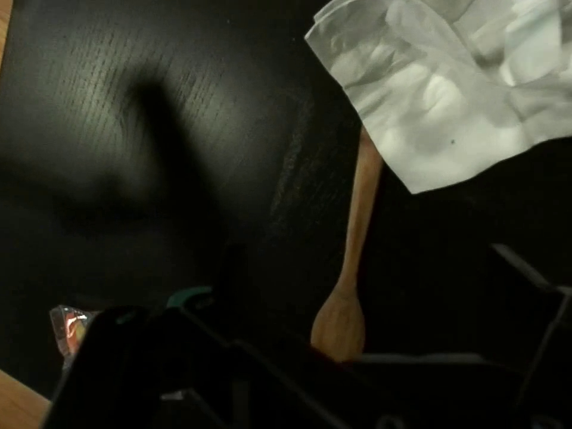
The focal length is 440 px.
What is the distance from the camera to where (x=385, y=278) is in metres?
0.356

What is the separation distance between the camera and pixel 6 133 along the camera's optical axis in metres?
0.395

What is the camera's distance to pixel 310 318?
38.6 centimetres

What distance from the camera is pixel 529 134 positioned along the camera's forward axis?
11.34 inches

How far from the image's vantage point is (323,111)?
1.053ft

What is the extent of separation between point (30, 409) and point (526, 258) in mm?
2106

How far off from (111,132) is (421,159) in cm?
25.2

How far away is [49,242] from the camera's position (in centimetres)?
42.9

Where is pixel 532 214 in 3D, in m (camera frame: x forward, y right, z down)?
(0.313, 0.174, 0.000)

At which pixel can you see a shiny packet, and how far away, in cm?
(72,328), 46.2 cm

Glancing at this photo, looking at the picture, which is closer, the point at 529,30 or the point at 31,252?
the point at 529,30

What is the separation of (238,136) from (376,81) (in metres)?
0.117

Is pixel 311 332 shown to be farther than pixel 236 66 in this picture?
Yes

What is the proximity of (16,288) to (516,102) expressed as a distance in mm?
495

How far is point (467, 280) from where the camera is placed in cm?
34.0

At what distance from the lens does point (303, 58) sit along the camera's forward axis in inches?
12.24

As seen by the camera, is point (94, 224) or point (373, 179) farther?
point (94, 224)

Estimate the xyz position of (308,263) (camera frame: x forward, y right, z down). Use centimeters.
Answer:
(36.8, 1.9, 4.2)
